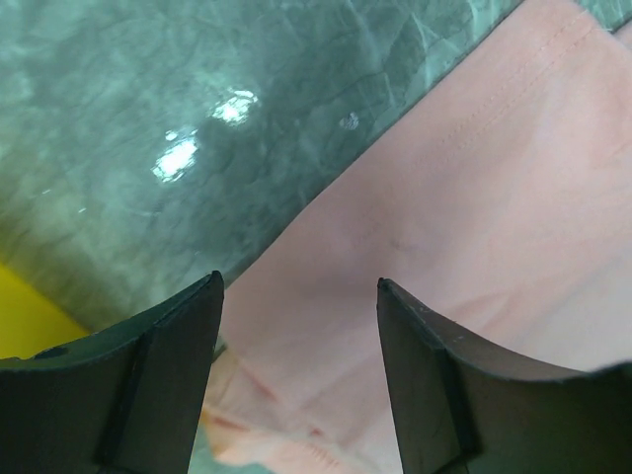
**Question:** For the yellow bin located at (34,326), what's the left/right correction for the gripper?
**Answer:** 104 mm to the left

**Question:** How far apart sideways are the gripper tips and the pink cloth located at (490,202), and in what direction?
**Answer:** 82 mm to the right

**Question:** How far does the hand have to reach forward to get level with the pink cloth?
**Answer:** 38 mm

